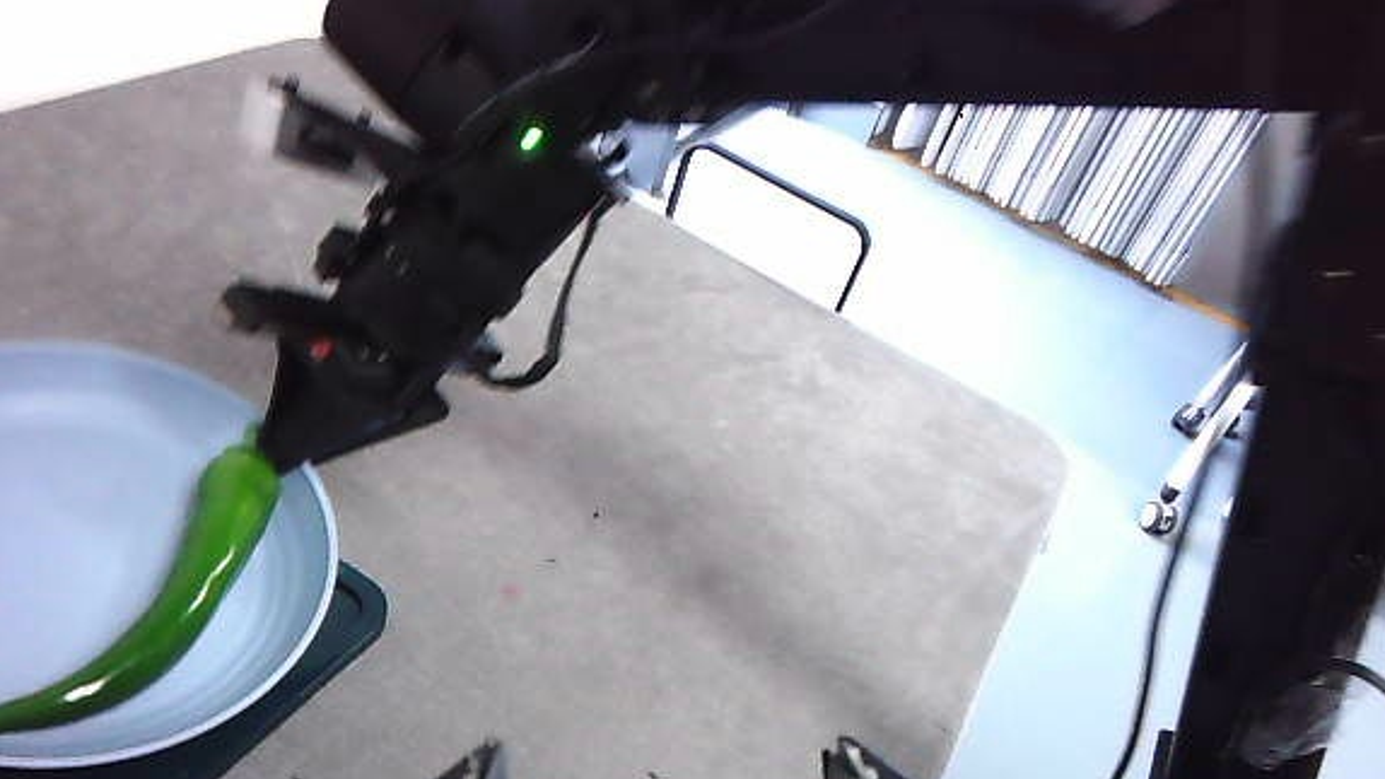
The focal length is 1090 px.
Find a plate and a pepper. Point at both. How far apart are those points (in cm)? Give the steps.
Plate: pixel (51, 505), depth ≈ 48.4 cm
Pepper: pixel (158, 616), depth ≈ 46.3 cm
Offset in the image plane ≈ 7.3 cm
Depth offset = 48.4 - 46.3 = 2.1 cm
Total distance = √(offset in the image plane² + depth offset²) = √(7.3² + 2.1²) = 7.6 cm
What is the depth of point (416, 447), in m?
0.67
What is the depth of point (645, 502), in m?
0.70
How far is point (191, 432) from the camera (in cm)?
51.4
